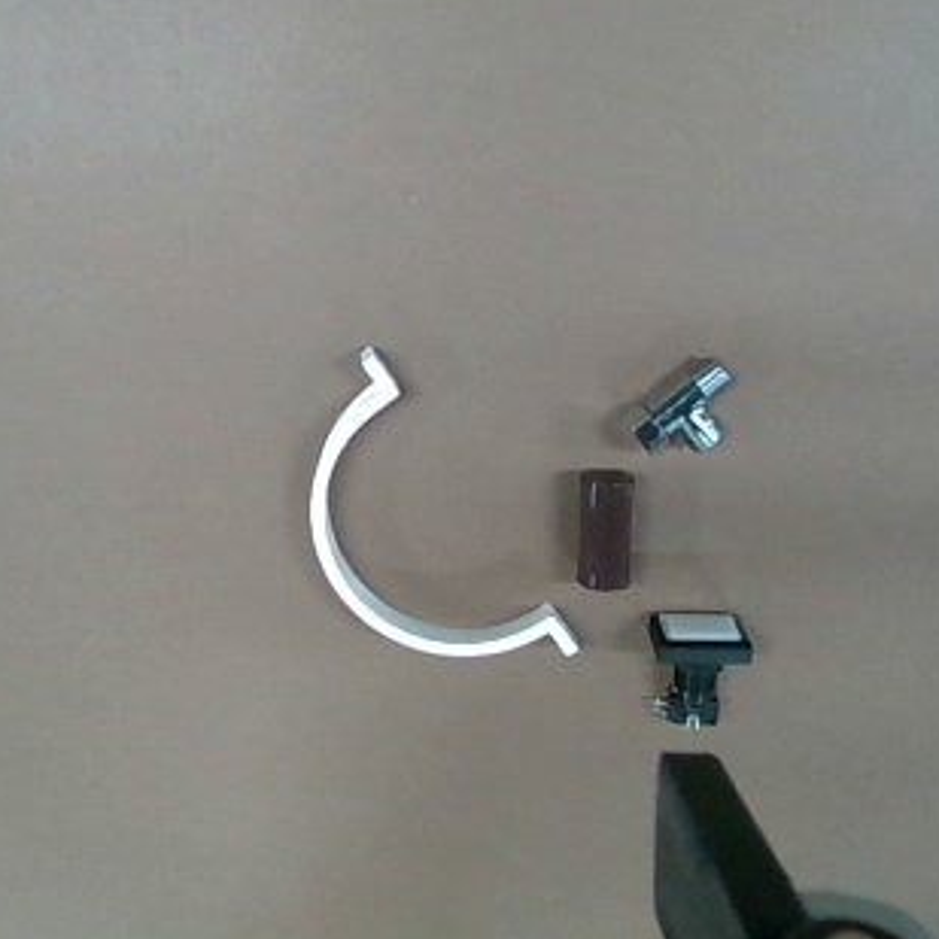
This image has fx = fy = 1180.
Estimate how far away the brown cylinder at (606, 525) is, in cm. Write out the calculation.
Actual size: about 6.6 cm
Endpoints: (606, 469), (606, 591)
Size in pixels = 591 - 469 = 122 px
Distance from the camera = focal length * actual size / size in pixels = 1180 * 6.6 / 122 = 63.8 cm
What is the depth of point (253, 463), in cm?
65.3
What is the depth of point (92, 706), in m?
0.682
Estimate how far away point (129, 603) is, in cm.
67.0
